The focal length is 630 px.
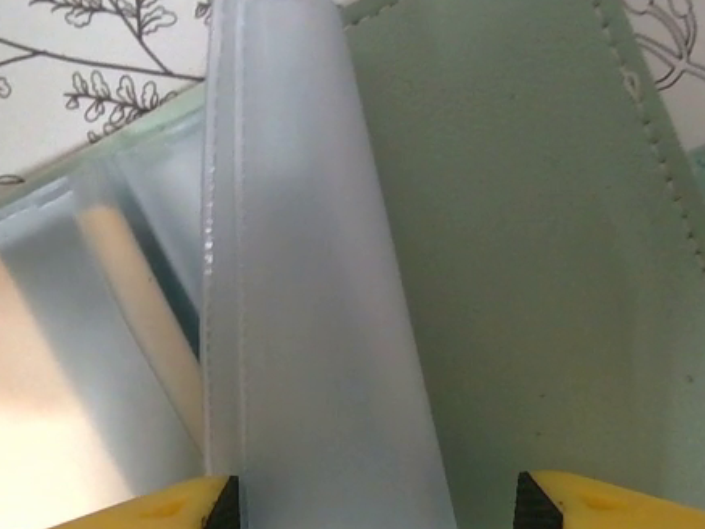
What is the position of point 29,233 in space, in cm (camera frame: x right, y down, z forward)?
(-5.2, -0.5, 10.3)

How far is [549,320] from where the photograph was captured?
9.9 cm

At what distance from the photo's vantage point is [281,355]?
90mm

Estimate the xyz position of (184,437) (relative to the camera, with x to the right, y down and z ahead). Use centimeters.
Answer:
(-2.8, 2.9, 10.5)

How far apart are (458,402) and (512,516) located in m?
0.02

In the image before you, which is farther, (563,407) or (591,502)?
(563,407)

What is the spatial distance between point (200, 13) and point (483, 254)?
58 millimetres

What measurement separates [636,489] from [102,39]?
0.11 m

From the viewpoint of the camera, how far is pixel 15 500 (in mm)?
110

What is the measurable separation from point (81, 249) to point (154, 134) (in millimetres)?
22

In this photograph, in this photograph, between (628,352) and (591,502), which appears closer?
(591,502)

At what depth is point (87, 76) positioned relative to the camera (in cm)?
10.1

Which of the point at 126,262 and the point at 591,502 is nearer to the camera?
the point at 591,502

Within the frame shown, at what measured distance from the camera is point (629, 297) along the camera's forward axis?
0.318 ft

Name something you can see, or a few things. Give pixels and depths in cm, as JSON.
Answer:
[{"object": "holder", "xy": [547, 199], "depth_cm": 9.7}]

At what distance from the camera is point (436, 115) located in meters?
0.10

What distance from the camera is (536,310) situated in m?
0.10

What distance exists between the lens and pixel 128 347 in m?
0.10
